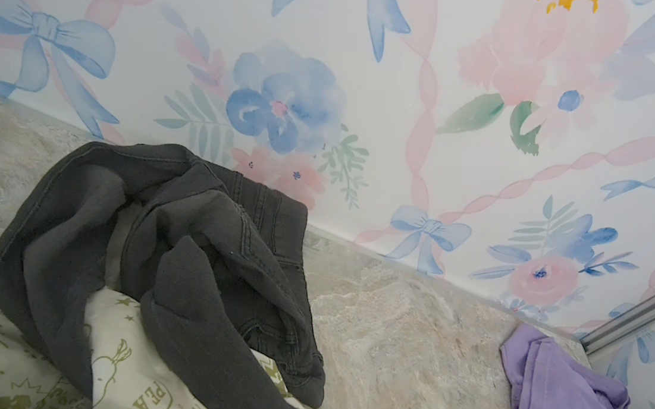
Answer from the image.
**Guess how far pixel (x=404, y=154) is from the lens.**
22.8 inches

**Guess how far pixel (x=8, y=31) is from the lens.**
19.1 inches

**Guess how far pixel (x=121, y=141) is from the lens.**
22.4 inches

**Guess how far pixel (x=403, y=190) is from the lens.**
24.3 inches

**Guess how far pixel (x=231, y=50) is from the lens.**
19.5 inches

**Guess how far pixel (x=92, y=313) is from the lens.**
11.2 inches

